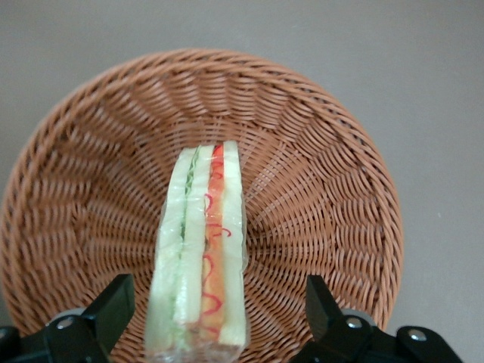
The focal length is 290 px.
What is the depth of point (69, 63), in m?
0.247
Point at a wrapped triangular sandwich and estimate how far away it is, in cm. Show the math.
Location: (203, 249)
Opposite edges: (155, 251), (246, 251)
Size in the image = 246 - 155 = 91 px
Actual size ≈ 5.2 cm
Distance = focal length * actual size / size in the image = 290 * 5.2 / 91 = 16.6 cm
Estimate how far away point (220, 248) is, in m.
0.165
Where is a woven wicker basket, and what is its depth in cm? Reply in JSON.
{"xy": [317, 174], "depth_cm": 25.0}
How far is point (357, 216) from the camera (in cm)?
23.2
